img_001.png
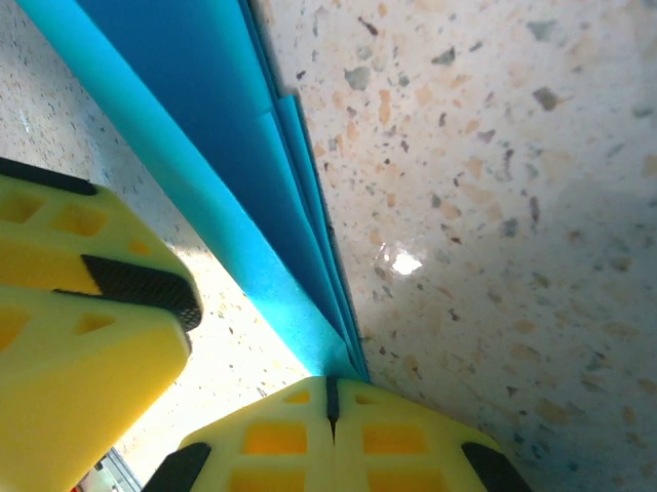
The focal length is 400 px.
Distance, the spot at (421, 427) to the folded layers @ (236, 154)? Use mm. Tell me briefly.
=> About 61 millimeters apart.
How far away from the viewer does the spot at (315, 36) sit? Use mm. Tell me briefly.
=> About 64 millimeters.
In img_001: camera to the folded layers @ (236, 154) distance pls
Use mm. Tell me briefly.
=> Close to 79 millimeters.
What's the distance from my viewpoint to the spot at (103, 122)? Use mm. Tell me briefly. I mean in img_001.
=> Estimated at 128 millimeters.
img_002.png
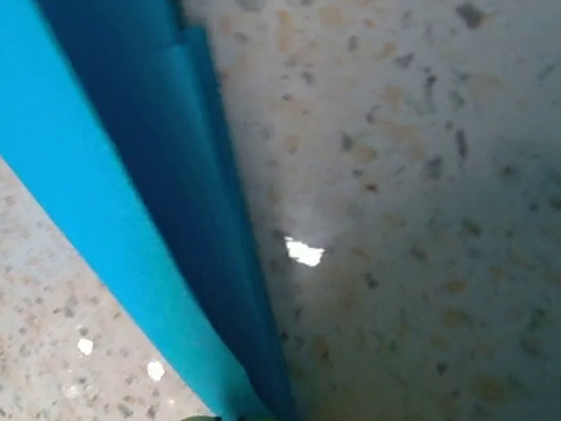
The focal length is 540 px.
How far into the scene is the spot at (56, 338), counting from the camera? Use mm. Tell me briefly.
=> About 128 millimeters from the camera.
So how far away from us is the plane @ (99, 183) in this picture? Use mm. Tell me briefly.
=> Close to 92 millimeters.
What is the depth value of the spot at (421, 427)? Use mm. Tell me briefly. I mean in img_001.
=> Roughly 68 millimeters.
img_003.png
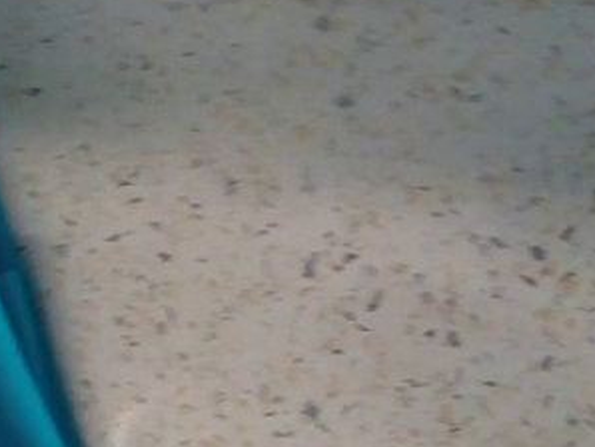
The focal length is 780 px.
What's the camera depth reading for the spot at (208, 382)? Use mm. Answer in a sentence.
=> The camera is 179 millimeters from the spot at (208, 382).
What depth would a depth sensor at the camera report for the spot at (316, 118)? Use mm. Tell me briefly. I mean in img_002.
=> 72 millimeters, roughly.
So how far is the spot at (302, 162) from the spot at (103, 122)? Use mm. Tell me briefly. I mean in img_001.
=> 90 millimeters or so.
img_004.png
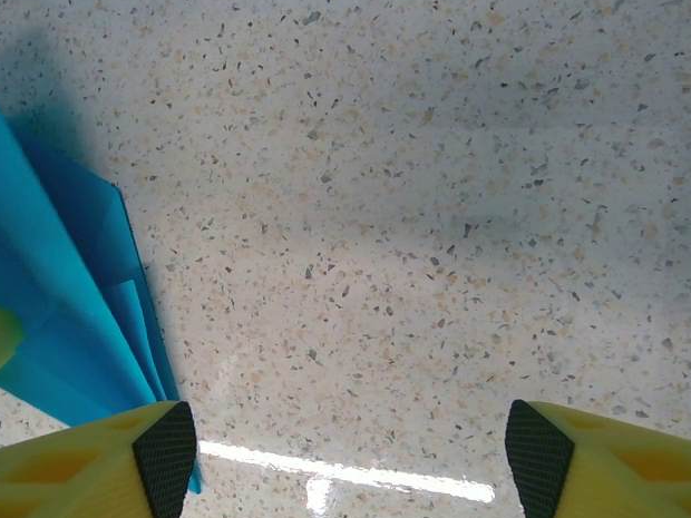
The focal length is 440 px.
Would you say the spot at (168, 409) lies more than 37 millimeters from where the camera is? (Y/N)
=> Y.
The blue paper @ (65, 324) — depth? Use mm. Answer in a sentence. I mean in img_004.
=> It's about 194 millimeters away.
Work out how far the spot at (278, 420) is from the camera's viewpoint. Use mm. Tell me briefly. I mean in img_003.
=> About 174 millimeters from the camera.
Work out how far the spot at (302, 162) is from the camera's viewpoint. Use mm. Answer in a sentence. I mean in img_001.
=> I'd say 74 millimeters.
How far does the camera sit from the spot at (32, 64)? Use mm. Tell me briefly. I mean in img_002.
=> Roughly 92 millimeters from the viewpoint.
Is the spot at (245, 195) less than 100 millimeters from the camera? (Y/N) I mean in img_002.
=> Y.
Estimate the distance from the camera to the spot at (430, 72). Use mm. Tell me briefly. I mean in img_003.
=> Estimated at 163 millimeters.
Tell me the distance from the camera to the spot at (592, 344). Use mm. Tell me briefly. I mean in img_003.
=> Estimated at 154 millimeters.
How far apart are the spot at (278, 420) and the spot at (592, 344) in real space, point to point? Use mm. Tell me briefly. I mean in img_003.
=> About 69 millimeters apart.
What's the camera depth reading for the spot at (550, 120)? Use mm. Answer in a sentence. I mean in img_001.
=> It's about 47 millimeters away.
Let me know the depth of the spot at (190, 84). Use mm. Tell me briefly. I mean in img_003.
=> Looks like 179 millimeters.
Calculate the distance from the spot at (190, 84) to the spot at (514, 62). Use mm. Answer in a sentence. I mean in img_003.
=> It's about 71 millimeters.
